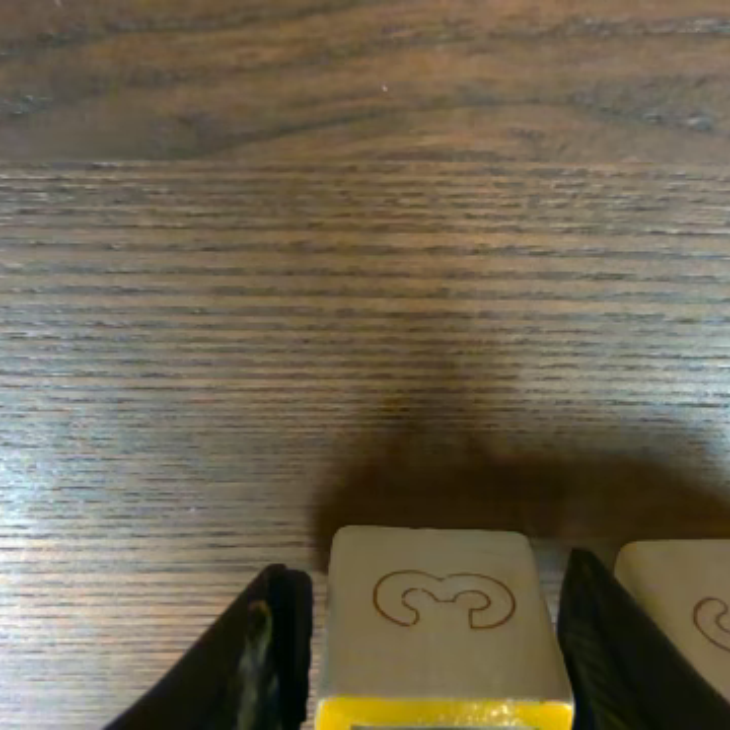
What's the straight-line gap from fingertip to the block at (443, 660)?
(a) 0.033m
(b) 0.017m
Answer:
(b) 0.017m
